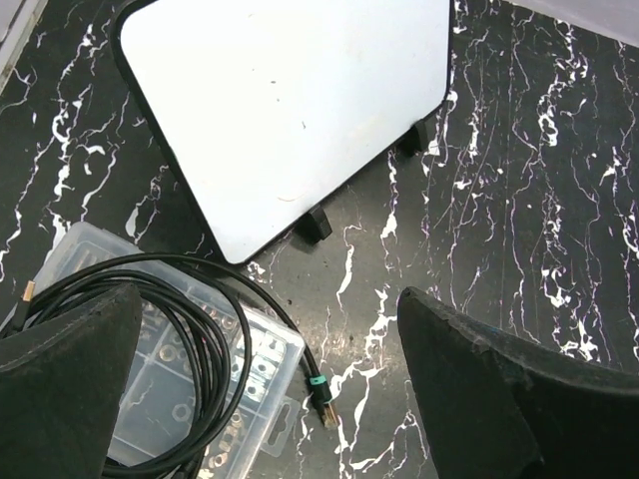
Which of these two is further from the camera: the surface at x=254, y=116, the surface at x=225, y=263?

The surface at x=225, y=263.

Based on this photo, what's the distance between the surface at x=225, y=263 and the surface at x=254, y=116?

135 mm.

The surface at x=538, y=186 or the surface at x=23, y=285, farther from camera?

The surface at x=538, y=186.

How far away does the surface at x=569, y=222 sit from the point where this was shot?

499 mm.

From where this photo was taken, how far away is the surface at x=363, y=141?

394 mm.

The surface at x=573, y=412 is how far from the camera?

67 mm.

